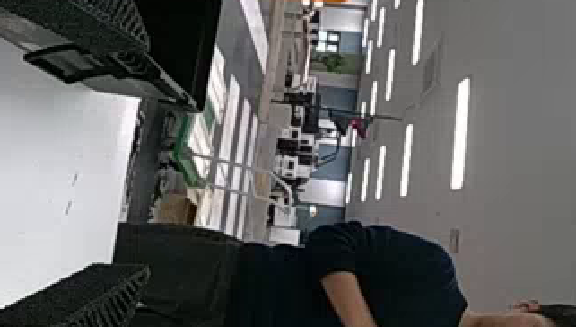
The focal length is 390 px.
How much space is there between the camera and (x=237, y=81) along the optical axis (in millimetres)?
4888

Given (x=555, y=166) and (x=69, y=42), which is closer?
(x=69, y=42)

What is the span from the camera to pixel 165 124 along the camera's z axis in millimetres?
2732

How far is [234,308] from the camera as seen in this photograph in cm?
93.0

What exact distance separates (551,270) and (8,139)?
309.8 centimetres

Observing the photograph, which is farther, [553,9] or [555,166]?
[553,9]

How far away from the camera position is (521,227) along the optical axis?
3031mm

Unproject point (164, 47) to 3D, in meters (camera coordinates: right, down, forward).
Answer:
(-0.164, -0.154, 0.513)

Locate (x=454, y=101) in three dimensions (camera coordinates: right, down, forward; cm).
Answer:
(211.8, -79.1, 490.9)

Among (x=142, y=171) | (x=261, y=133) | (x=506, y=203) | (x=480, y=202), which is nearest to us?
(x=142, y=171)

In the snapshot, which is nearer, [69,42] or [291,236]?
[69,42]

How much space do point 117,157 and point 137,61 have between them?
28.6 cm

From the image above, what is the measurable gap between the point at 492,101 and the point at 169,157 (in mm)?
3106

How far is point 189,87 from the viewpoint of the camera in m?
0.508

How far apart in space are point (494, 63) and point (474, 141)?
817mm

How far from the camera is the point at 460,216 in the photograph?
4259mm

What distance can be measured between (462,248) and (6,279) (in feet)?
14.261

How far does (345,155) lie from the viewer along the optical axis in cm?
953.1

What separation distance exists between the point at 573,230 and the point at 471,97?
90.70 inches

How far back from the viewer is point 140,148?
7.832 ft

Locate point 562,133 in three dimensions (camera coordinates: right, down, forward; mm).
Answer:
(1899, -206, 2657)

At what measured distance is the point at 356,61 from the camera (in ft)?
28.788

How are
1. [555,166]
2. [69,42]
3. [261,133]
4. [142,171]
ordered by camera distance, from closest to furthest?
[69,42]
[142,171]
[555,166]
[261,133]
